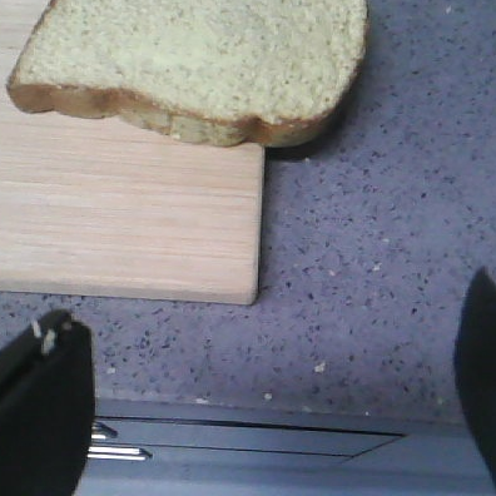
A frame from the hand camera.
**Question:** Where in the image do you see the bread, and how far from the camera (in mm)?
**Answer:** (193, 26), 274 mm

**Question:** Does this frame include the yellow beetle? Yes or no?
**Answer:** no

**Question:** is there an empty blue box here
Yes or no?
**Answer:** no

